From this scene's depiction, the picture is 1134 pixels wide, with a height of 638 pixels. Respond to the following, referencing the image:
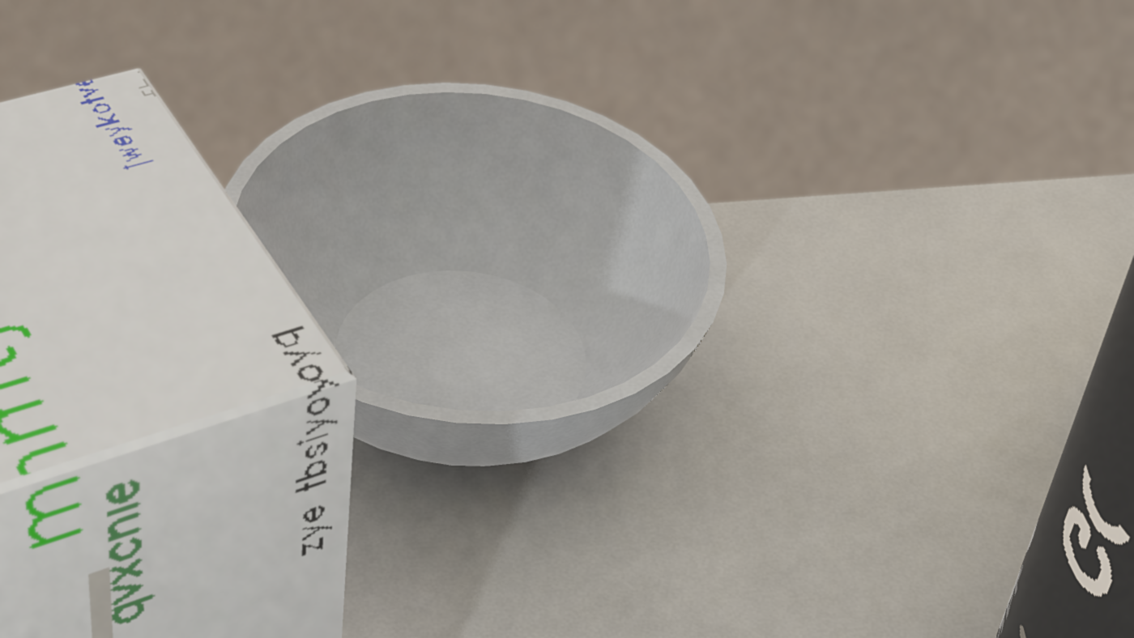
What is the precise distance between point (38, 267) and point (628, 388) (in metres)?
0.140

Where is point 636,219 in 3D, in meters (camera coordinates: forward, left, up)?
(0.439, -0.013, 0.019)

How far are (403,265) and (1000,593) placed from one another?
5.08 inches

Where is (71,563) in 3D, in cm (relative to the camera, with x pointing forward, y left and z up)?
(25.9, 5.5, -2.7)

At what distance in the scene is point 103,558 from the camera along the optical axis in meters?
0.261

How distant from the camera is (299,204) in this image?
0.434 m

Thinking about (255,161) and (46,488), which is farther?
(255,161)

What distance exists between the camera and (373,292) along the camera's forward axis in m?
0.442

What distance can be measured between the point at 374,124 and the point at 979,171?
518mm

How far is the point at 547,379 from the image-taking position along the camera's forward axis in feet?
1.409

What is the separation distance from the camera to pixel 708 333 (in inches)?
17.69

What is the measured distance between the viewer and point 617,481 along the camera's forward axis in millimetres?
418

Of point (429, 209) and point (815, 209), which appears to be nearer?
point (429, 209)

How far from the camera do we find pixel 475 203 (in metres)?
0.450

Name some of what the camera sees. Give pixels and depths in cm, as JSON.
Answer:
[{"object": "bowl", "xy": [487, 264], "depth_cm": 44.9}]

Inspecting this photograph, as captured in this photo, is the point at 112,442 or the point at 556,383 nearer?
the point at 112,442

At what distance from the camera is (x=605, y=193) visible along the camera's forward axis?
1.454 feet

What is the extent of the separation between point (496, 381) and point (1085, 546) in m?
0.141
